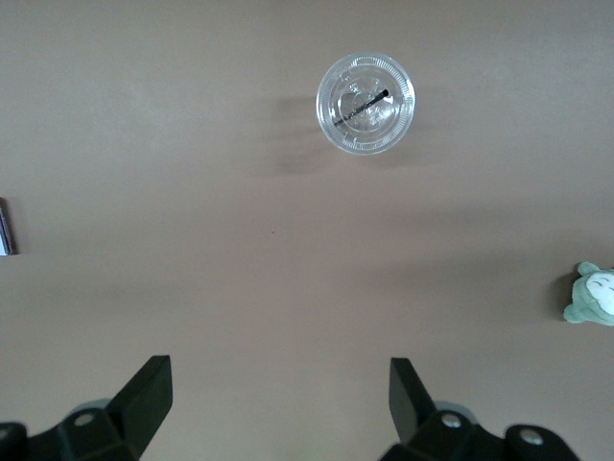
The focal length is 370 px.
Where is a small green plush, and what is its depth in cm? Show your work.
Pixel: (595, 295)
Endpoints: (587, 321), (592, 263)
Apparent size = √((592 − 587)² + (321 − 263)²) = 58 px
True size ≈ 8.5 cm
Depth = focal length × true size / apparent size = 370 × 8.5 / 58 = 54.2 cm
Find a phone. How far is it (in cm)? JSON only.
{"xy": [5, 228], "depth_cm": 53.9}
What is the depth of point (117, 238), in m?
0.547
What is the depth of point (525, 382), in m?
0.597
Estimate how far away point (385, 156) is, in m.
0.517
